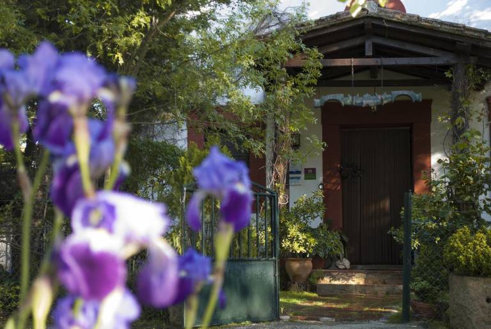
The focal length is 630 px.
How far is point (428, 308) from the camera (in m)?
6.516
